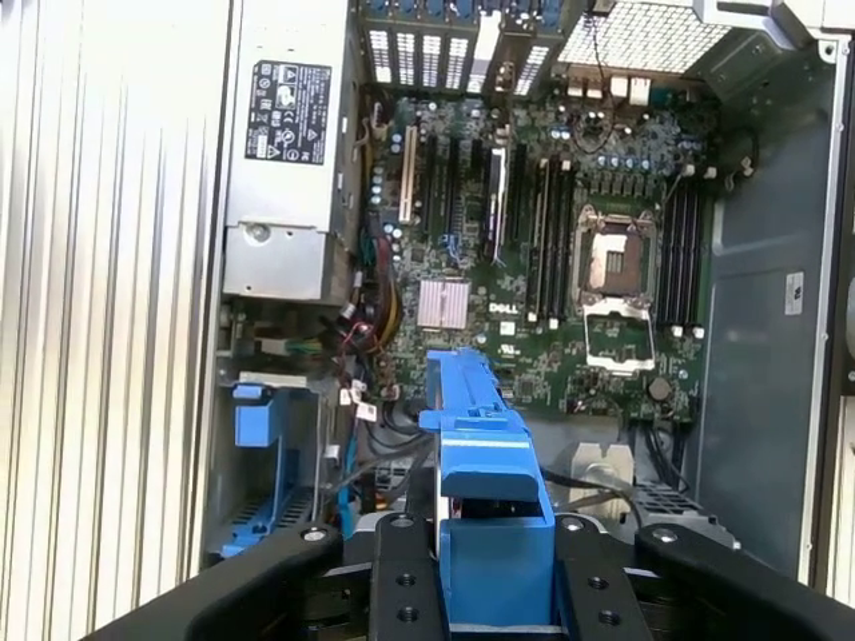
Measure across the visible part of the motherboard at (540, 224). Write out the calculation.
Actual span ≈ 29.0 cm
Edges: (535, 414), (544, 102)
Apparent span = √((544 − 535)² + (414 − 102)²) = 312 px
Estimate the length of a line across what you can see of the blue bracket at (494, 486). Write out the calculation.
Actual span ≈ 2.1 cm
Edges: (441, 494), (542, 480)
Apparent span = √((542 − 441)² + (494 − 480)²) = 102 px
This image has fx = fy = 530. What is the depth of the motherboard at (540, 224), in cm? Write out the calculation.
Depth = focal length × actual span ÷ apparent span = 530 × 29.0 ÷ 312 = 49.3 cm
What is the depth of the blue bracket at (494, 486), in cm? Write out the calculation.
Depth = focal length × actual span ÷ apparent span = 530 × 2.1 ÷ 102 = 10.9 cm
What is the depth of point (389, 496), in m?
0.431
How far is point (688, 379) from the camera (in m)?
0.496
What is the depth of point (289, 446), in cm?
40.5
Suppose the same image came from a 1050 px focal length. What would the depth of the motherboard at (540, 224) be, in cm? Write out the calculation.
Depth = focal length × actual span ÷ apparent span = 1050 × 29.0 ÷ 312 = 97.6 cm
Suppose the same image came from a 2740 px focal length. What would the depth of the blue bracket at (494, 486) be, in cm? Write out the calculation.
Depth = focal length × actual span ÷ apparent span = 2740 × 2.1 ÷ 102 = 56.4 cm
